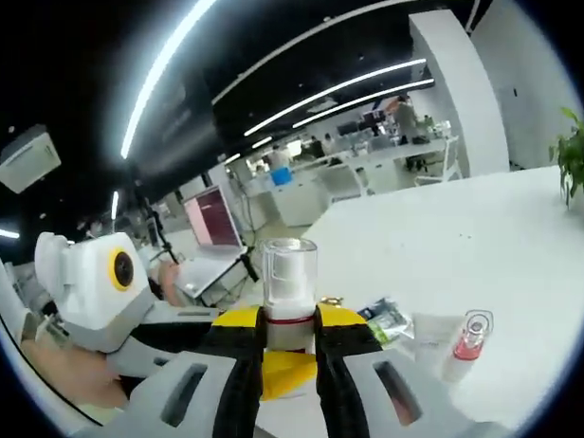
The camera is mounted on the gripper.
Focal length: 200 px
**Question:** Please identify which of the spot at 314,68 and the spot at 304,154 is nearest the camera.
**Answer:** spot at 314,68

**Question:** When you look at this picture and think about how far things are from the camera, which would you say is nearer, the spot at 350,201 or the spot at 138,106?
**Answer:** spot at 350,201

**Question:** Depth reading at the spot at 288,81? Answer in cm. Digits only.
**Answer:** 326

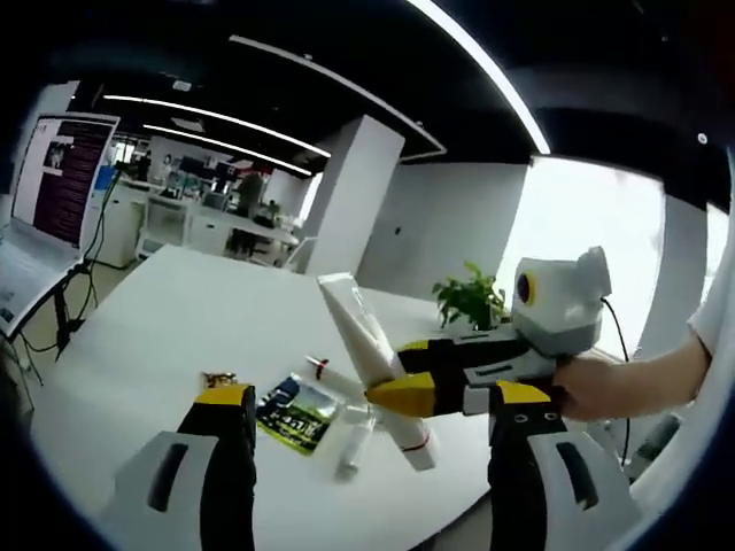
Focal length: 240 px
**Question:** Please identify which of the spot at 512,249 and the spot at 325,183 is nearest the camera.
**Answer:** spot at 512,249

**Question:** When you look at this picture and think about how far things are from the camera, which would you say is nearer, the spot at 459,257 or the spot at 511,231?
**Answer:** spot at 511,231

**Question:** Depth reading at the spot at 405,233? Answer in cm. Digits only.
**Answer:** 369

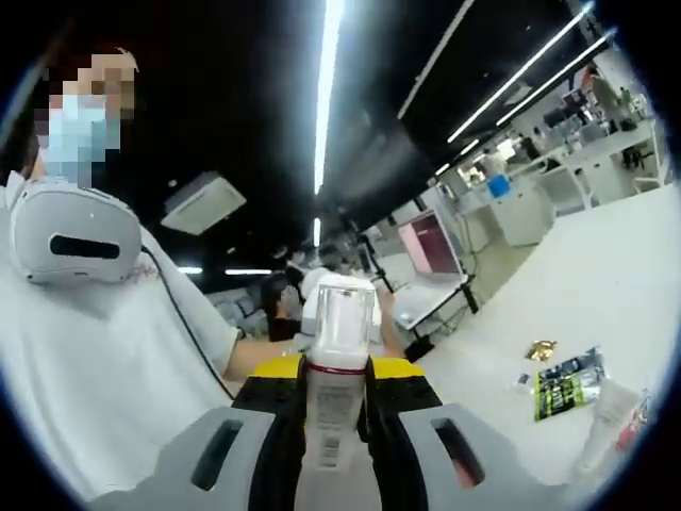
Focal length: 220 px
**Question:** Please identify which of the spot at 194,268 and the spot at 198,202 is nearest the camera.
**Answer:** spot at 198,202

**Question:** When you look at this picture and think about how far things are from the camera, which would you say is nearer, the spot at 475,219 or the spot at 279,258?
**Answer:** spot at 475,219

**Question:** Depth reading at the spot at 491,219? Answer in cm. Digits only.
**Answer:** 294

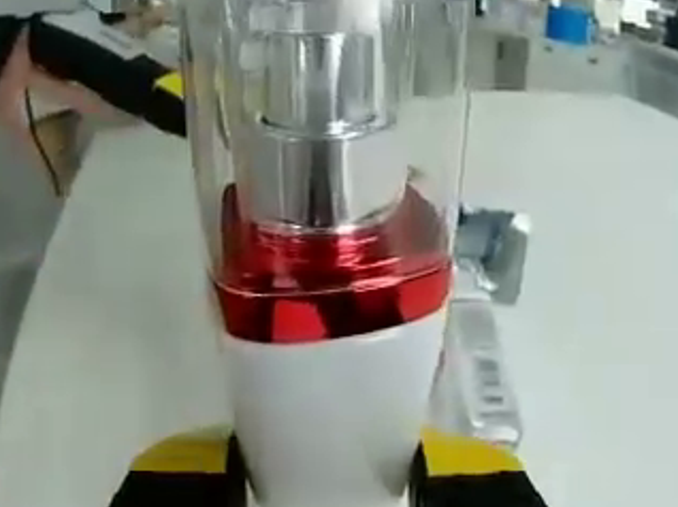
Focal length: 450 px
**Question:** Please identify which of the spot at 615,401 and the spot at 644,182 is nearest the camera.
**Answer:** spot at 615,401

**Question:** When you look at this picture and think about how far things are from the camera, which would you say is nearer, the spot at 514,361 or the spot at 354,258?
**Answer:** spot at 354,258

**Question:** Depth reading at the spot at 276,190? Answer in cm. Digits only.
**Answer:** 6

